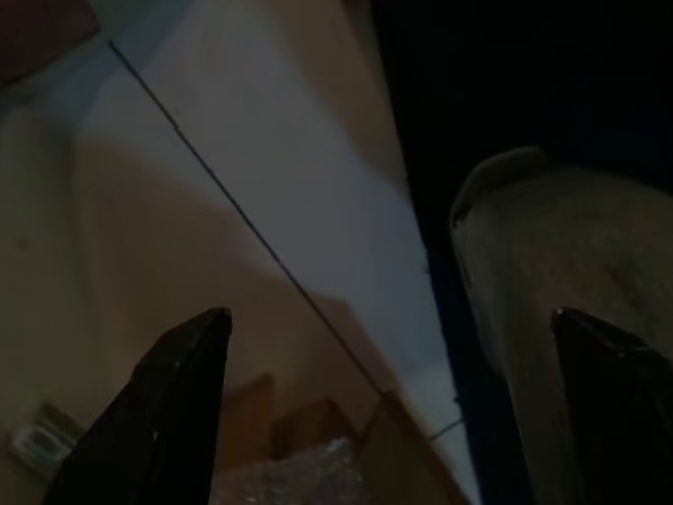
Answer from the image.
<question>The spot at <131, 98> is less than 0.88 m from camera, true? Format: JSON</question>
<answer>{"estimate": true}</answer>
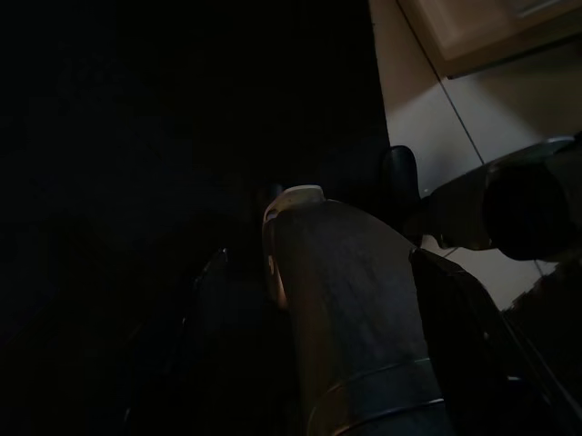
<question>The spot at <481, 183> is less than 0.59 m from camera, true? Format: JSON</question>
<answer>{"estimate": true}</answer>
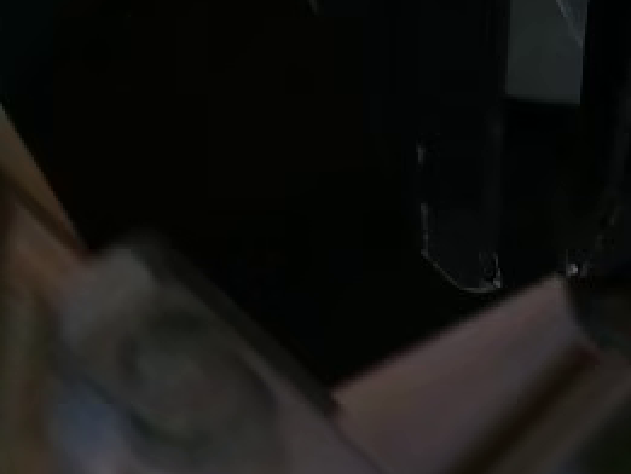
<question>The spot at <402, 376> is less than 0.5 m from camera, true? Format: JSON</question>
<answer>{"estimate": false}</answer>
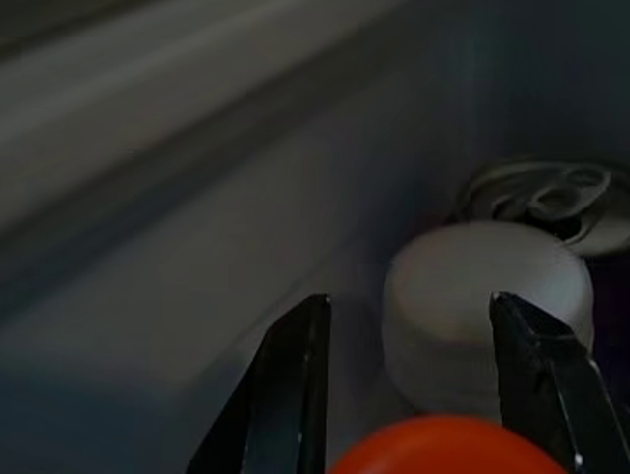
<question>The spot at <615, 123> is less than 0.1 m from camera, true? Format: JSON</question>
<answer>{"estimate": false}</answer>
